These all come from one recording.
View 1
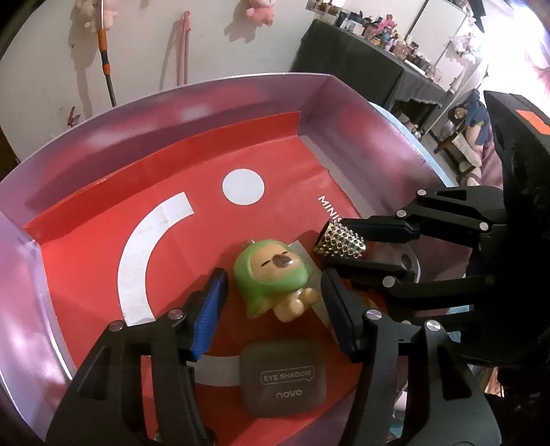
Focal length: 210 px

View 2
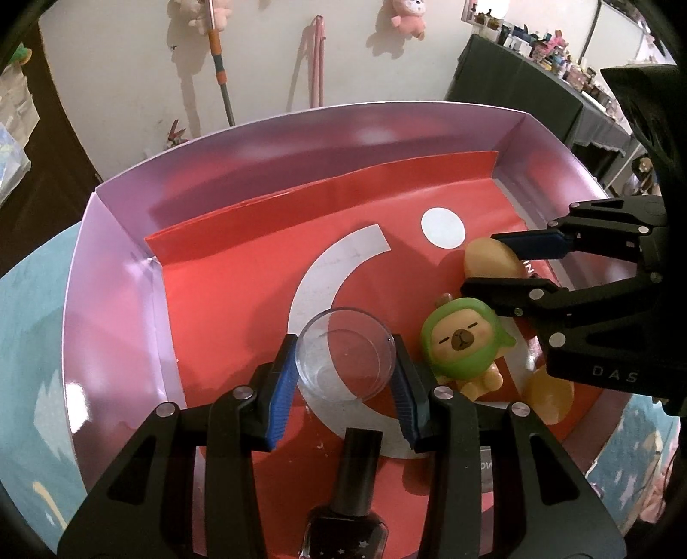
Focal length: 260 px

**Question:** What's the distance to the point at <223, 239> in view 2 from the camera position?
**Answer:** 141 mm

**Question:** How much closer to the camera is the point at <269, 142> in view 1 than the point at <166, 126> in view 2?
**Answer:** 614 mm

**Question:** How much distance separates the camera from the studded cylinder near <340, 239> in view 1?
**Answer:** 133 mm

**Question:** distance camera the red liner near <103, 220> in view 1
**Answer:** 118 mm

